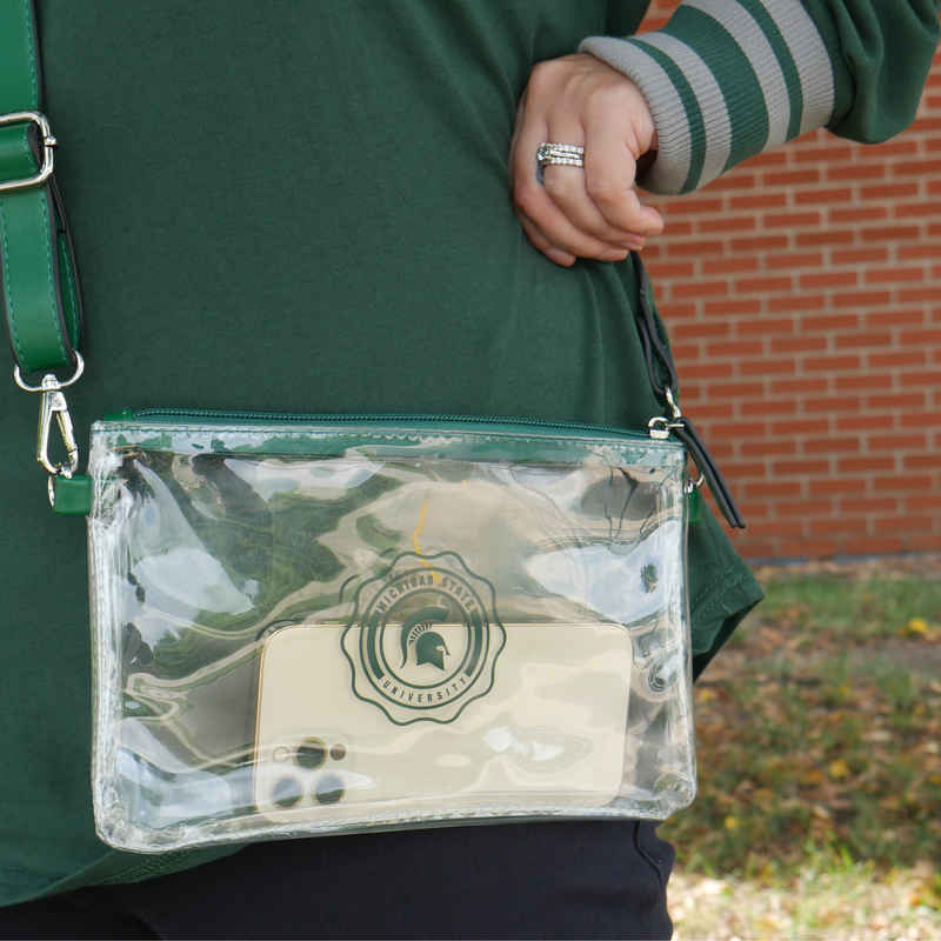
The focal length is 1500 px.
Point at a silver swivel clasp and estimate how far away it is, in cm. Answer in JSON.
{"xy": [61, 418], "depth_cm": 58.0}
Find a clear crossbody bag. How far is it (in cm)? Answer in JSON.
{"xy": [381, 626], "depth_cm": 59.6}
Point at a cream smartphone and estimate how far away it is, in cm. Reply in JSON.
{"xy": [452, 751], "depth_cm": 60.2}
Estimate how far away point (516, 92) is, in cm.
65.9
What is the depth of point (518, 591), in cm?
61.1
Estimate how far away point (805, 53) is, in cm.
65.1
